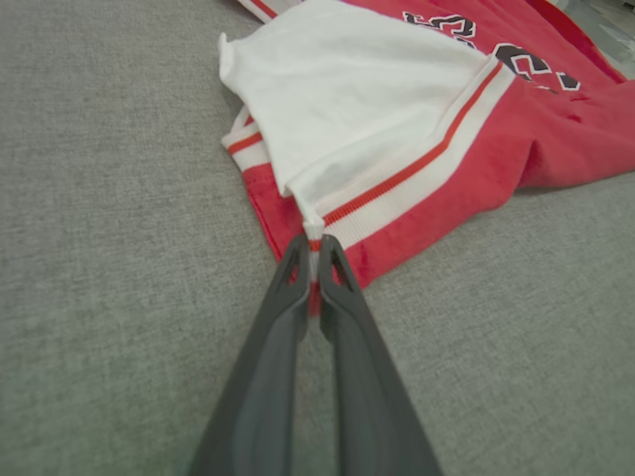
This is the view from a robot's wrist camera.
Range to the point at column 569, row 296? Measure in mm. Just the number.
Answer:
143
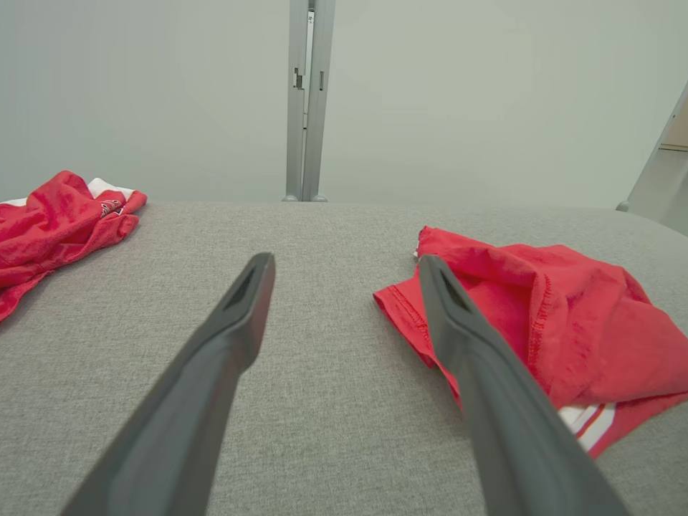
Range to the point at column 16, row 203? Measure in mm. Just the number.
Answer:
368
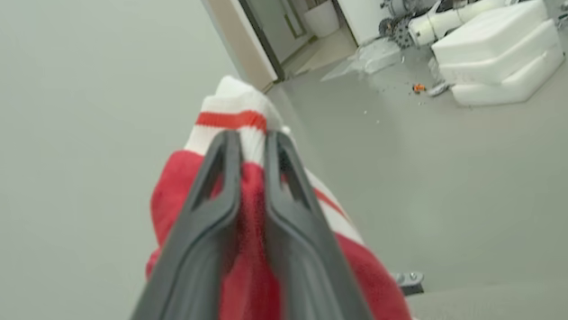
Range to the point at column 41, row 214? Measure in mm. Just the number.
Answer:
556
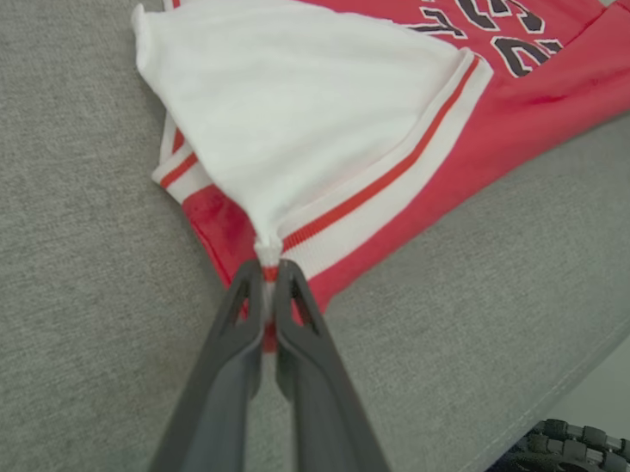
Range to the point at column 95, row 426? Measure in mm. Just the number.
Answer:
107
